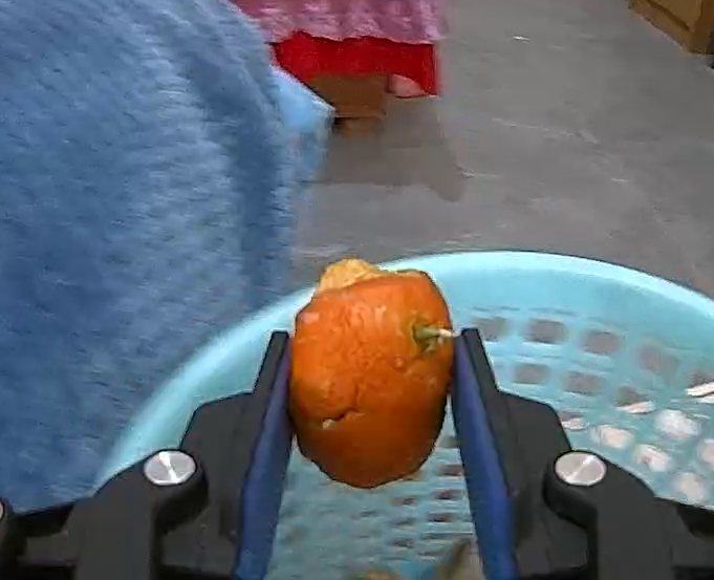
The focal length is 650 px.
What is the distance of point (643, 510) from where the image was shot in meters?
0.070

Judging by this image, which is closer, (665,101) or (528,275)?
(528,275)

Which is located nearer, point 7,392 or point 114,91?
point 7,392

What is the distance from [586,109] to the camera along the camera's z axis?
4.587 feet

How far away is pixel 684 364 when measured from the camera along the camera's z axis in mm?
231

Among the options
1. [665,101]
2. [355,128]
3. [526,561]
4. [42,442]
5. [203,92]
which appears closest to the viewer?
[526,561]

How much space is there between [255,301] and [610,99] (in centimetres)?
136.6

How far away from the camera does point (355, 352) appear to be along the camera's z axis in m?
0.107

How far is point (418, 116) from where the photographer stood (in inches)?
51.81

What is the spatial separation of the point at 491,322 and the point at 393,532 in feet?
0.503

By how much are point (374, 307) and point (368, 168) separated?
3.538ft

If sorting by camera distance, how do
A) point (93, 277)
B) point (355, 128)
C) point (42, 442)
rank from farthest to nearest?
point (355, 128) → point (93, 277) → point (42, 442)

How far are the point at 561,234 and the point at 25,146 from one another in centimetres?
94.5

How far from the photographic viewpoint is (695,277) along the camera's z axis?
0.996 metres

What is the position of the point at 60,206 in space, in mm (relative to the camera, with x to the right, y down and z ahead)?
(-121, -30, 242)

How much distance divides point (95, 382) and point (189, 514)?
0.443 ft

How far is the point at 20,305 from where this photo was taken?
20.6 cm

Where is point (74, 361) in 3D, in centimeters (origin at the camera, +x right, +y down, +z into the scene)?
(-9.2, 2.6, 19.7)

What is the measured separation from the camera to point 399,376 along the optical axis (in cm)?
10.6

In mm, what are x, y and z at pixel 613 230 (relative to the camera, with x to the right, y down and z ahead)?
(454, -95, 1078)

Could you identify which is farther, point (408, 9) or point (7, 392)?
point (408, 9)

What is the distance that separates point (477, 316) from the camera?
0.244 metres

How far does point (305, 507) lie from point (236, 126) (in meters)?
0.243
